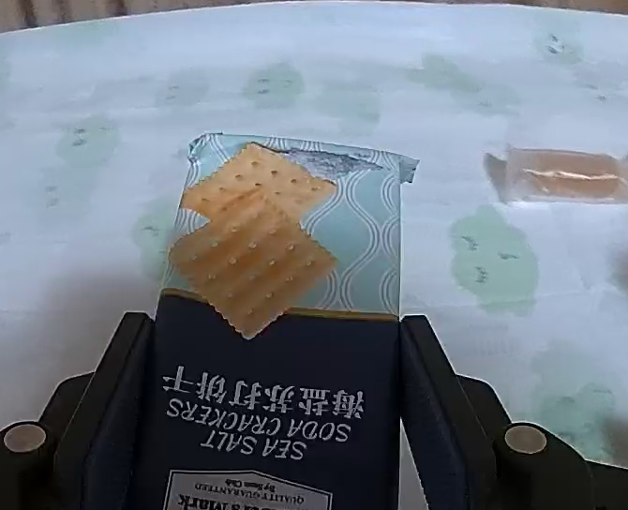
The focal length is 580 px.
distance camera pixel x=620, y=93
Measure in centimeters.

37.8 centimeters

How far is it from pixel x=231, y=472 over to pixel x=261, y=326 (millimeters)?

30 millimeters

